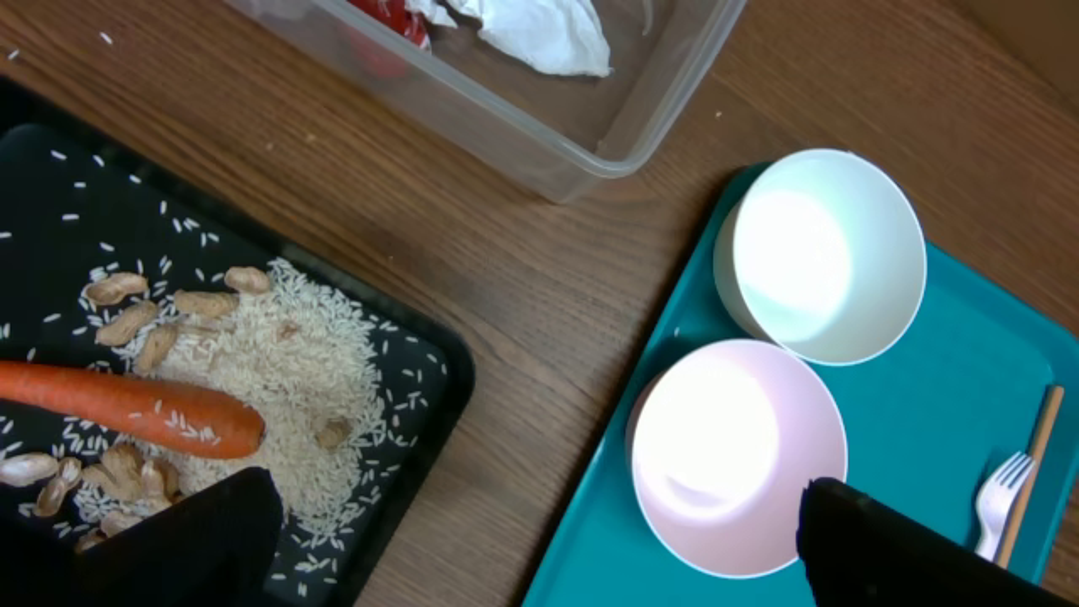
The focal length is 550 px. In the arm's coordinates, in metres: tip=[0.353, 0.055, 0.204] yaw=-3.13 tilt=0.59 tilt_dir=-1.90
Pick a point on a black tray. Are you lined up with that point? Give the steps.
Black tray: pixel (51, 252)
Where the gripper would land: (457, 402)
Error right in the picture: about -0.199 m
Error up in the picture: about 0.074 m
Picture right, in the arm's axes = (cos(yaw), sin(yaw)) = (cos(-3.13), sin(-3.13)) = (-1.000, -0.012)
Picture up, in the arm's axes = (-sin(yaw), cos(yaw)) = (0.012, -1.000)
Move = error right * picture right + error up * picture up = -0.199 * (-1.000, -0.012) + 0.074 * (0.012, -1.000) = (0.200, -0.072) m
New position = tip + move = (0.353, 0.055) + (0.200, -0.072) = (0.553, -0.017) m
Length of the move = sqrt(0.200^2 + (-0.072)^2) = 0.213 m
Lined up (within 0.02 m)? 0.213 >= 0.02, so no
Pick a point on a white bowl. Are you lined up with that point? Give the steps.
White bowl: pixel (818, 268)
Where the gripper would land: (457, 402)
Error right in the picture: about 0.225 m
Error up in the picture: about 0.081 m
Picture right, in the arm's axes = (cos(yaw), sin(yaw)) = (cos(-3.13), sin(-3.13)) = (-1.000, -0.012)
Picture up, in the arm's axes = (-sin(yaw), cos(yaw)) = (0.012, -1.000)
Move = error right * picture right + error up * picture up = 0.225 * (-1.000, -0.012) + 0.081 * (0.012, -1.000) = (-0.224, -0.084) m
New position = tip + move = (0.353, 0.055) + (-0.224, -0.084) = (0.129, -0.029) m
Length of the move = sqrt((-0.224)^2 + (-0.084)^2) = 0.239 m
Lined up (within 0.02 m)? 0.239 >= 0.02, so no
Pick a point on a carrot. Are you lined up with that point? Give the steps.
Carrot: pixel (110, 398)
Where the gripper would land: (457, 402)
Error right in the picture: about -0.161 m
Error up in the picture: about 0.004 m
Picture right, in the arm's axes = (cos(yaw), sin(yaw)) = (cos(-3.13), sin(-3.13)) = (-1.000, -0.012)
Picture up, in the arm's axes = (-sin(yaw), cos(yaw)) = (0.012, -1.000)
Move = error right * picture right + error up * picture up = -0.161 * (-1.000, -0.012) + 0.004 * (0.012, -1.000) = (0.161, -0.002) m
New position = tip + move = (0.353, 0.055) + (0.161, -0.002) = (0.514, 0.053) m
Length of the move = sqrt(0.161^2 + (-0.002)^2) = 0.161 m
Lined up (within 0.02 m)? 0.161 >= 0.02, so no
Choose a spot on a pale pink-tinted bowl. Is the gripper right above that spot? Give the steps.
Pale pink-tinted bowl: pixel (729, 537)
Where the gripper would land: (457, 402)
Error right in the picture: about 0.151 m
Error up in the picture: about -0.075 m
Picture right, in the arm's axes = (cos(yaw), sin(yaw)) = (cos(-3.13), sin(-3.13)) = (-1.000, -0.012)
Picture up, in the arm's axes = (-sin(yaw), cos(yaw)) = (0.012, -1.000)
Move = error right * picture right + error up * picture up = 0.151 * (-1.000, -0.012) + (-0.075) * (0.012, -1.000) = (-0.152, 0.073) m
New position = tip + move = (0.353, 0.055) + (-0.152, 0.073) = (0.201, 0.128) m
Length of the move = sqrt((-0.152)^2 + 0.073^2) = 0.169 m
Lined up (within 0.02 m)? 0.169 >= 0.02, so no
